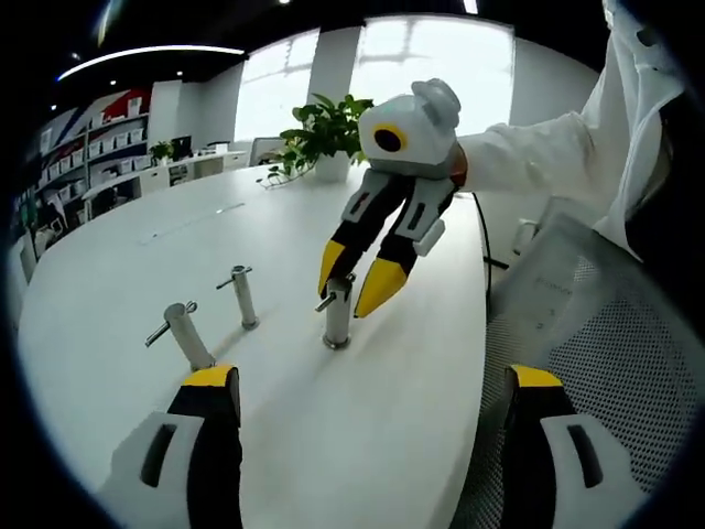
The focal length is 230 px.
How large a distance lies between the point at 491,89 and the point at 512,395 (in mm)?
2690

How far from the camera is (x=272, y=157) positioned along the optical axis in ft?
5.659

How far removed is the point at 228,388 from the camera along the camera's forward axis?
0.241 ft

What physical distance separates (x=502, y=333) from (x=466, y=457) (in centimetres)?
16.9

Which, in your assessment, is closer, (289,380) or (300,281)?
(289,380)

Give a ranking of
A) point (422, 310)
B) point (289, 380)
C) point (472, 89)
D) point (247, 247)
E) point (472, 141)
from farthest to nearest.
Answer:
point (472, 89), point (247, 247), point (422, 310), point (472, 141), point (289, 380)

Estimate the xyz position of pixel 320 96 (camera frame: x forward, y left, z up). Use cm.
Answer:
(69.1, 18.0, 65.3)

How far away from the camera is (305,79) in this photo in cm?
233.7

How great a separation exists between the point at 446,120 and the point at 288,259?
0.888 ft

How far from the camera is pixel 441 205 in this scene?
0.178 meters

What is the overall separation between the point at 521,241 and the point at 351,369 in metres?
2.041

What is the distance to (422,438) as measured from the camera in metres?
0.136

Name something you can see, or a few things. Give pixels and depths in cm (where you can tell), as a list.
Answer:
- potted plant (324, 131): 72.7 cm
- mesh chair (573, 320)
- pins (338, 315): 18.4 cm

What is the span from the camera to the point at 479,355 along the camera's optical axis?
212 mm

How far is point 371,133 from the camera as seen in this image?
0.535ft

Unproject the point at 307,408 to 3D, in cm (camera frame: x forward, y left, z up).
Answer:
(14.8, 4.5, -10.4)

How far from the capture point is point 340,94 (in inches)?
85.41

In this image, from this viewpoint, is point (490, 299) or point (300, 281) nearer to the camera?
point (300, 281)
